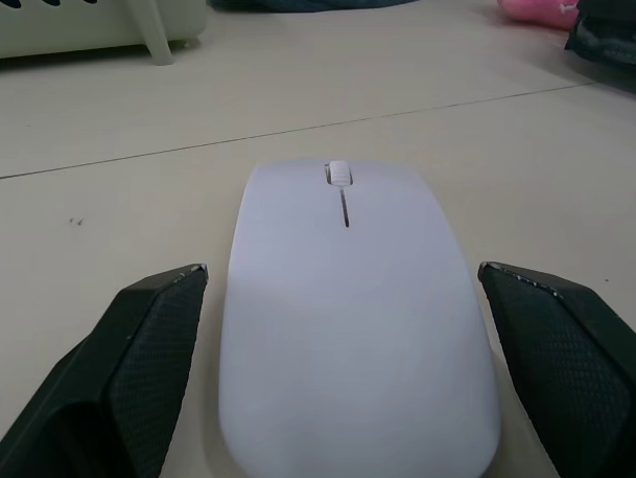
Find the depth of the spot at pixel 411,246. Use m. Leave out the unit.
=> 0.105
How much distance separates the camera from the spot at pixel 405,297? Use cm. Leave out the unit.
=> 9.2
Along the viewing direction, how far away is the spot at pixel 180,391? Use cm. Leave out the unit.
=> 8.0
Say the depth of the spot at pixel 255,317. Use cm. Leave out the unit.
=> 8.8
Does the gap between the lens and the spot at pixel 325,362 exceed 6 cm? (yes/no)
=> Yes.
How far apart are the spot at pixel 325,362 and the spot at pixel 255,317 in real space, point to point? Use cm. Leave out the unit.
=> 1.8
